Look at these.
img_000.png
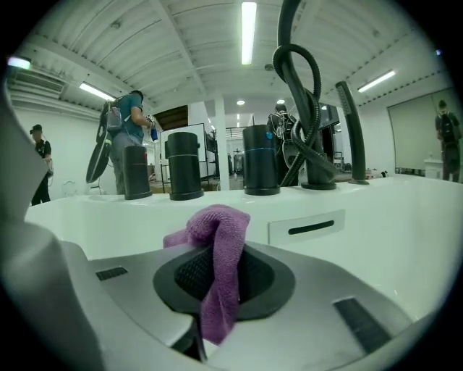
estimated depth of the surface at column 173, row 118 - 3.26 metres
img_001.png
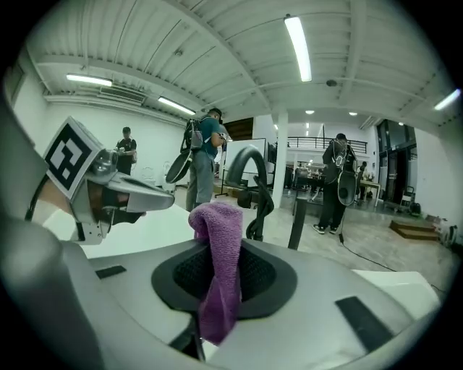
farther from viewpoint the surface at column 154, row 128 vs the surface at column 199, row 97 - the surface at column 154, row 128
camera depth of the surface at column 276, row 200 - 2.64 metres
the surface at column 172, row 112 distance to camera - 3.43 metres
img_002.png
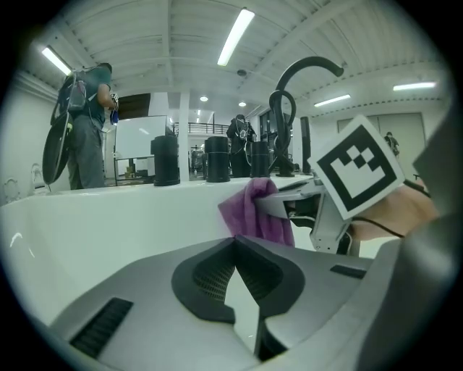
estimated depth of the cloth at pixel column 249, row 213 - 0.18 metres
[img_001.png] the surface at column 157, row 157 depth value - 3.44 metres
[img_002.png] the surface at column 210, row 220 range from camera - 0.19 metres
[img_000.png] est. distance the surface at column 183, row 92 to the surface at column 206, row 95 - 0.68 metres
